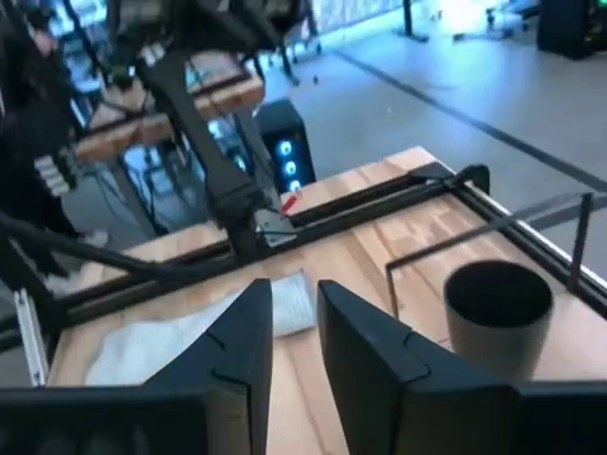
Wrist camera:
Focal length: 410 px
distance gripper fingertips→the black tumbler, in cm? Round it. Answer: approx 32 cm
